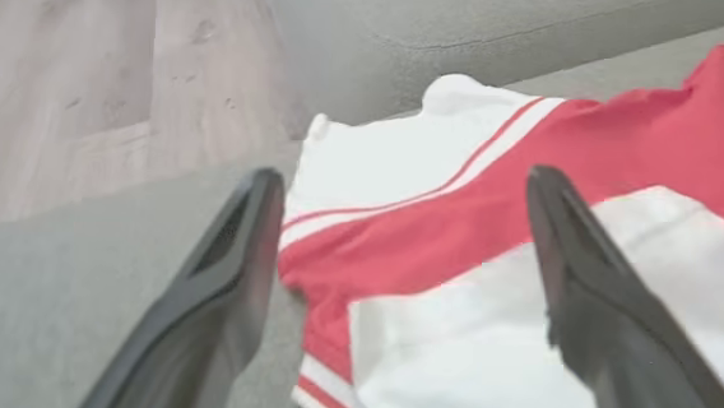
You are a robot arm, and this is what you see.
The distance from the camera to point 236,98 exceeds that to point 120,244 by 87.8 centimeters.
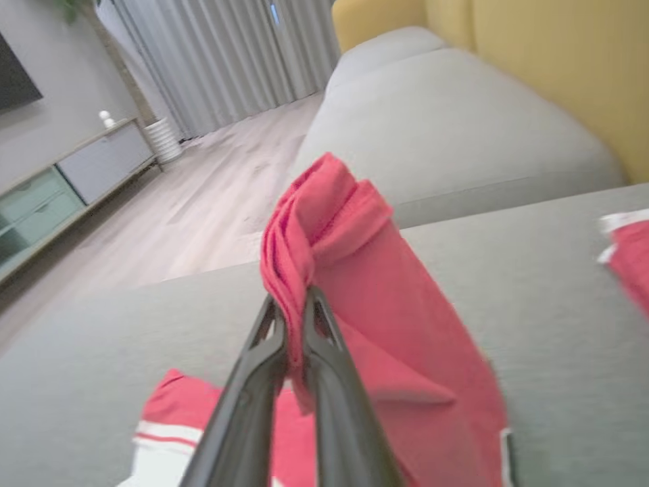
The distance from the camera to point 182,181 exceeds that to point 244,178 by 40.2 centimeters.
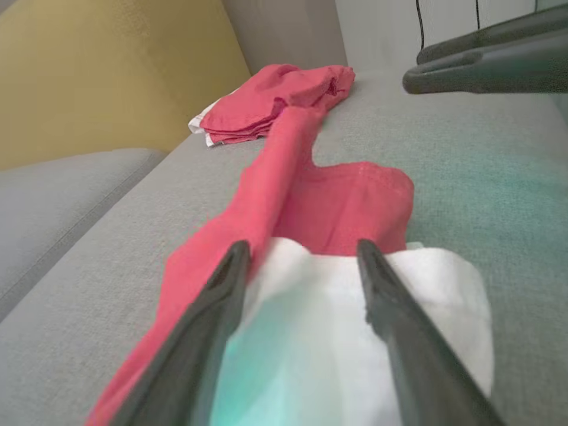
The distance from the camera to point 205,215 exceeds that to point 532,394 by 15.0 centimeters.
